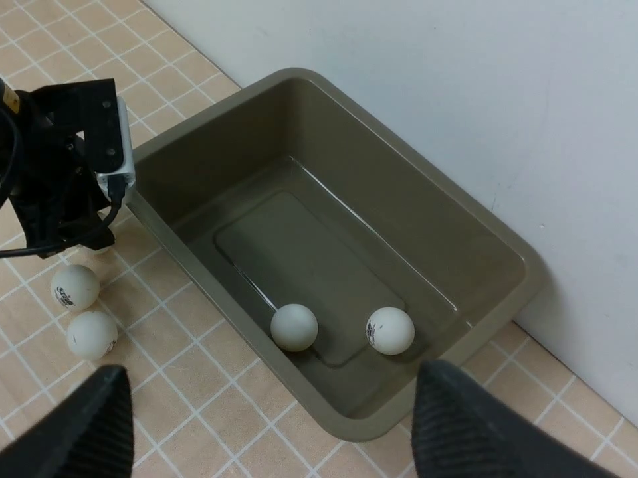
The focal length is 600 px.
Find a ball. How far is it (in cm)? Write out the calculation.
Pixel: (293, 322)
Endpoints: (270, 327), (318, 327)
Size in the image = 318 - 270 = 48 px
Actual size ≈ 3.9 cm
Depth = focal length × actual size / size in the image = 600 × 3.9 / 48 = 48.8 cm
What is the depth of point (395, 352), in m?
0.50
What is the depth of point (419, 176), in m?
0.52
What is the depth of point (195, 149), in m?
0.54
